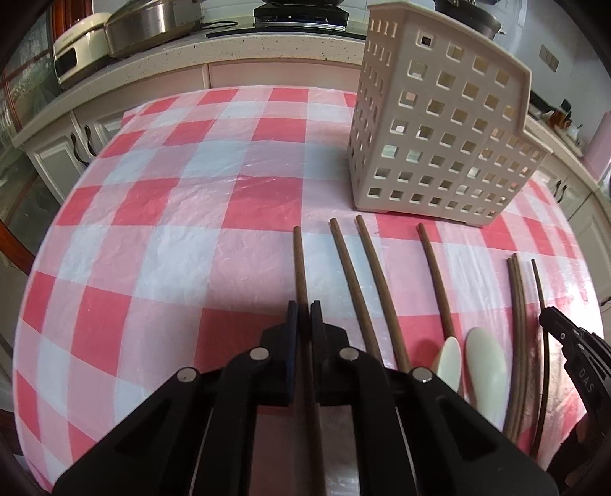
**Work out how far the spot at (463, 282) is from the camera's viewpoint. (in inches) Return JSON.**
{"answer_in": 5.8}

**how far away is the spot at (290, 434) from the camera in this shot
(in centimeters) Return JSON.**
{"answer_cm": 9.5}

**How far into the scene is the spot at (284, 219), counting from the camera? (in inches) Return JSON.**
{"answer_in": 6.6}

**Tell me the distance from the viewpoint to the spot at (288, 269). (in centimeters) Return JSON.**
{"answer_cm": 14.6}

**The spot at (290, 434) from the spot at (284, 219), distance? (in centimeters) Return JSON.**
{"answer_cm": 13.8}

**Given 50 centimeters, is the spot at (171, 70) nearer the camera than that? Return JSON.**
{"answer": true}

